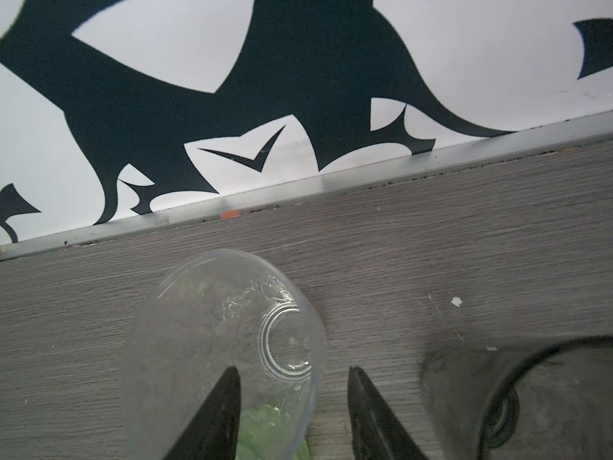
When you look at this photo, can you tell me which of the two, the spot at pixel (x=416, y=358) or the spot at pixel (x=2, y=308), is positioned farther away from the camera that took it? The spot at pixel (x=2, y=308), it's more distant.
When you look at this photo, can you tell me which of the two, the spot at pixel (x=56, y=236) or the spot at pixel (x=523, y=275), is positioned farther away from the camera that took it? The spot at pixel (x=56, y=236), it's more distant.
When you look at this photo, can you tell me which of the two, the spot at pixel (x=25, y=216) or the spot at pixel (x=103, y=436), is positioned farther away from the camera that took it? The spot at pixel (x=25, y=216), it's more distant.
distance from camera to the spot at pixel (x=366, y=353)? 215 millimeters, roughly.
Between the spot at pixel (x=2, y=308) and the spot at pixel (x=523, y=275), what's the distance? My estimate is 568 millimeters.
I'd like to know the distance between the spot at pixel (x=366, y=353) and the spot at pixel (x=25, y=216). I get 419 millimeters.
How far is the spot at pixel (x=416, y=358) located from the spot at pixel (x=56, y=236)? Best guess: 455 millimeters.
